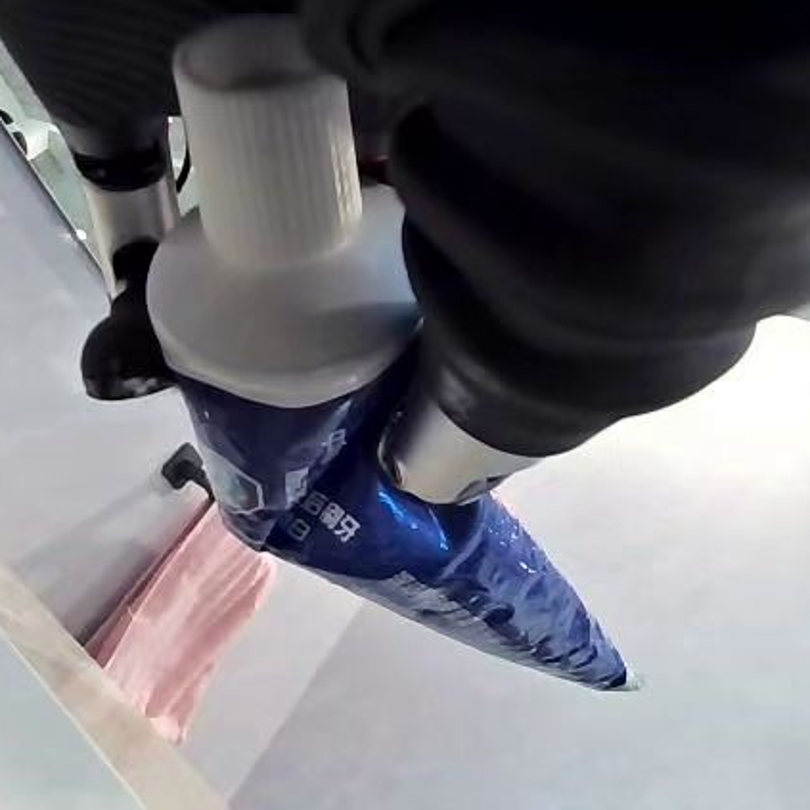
Could you work out the distance between the pink cloth at pixel [159, 646] and the white cap at pixel [267, 115]? (Unit: cm)
Answer:
Approximately 88.0cm.
the white cap at pixel [267, 115] how wide
(Unit: cm)
Answer:
Approximately 2.0cm.
Please estimate the real-world length of the white cap at pixel [267, 115], taking its longest visible dimension. (Unit: cm)
Answer:
Approximately 3.1cm.
camera to the white cap at pixel [267, 115] distance pls
(Unit: cm)
Answer:
Approximately 7.0cm.
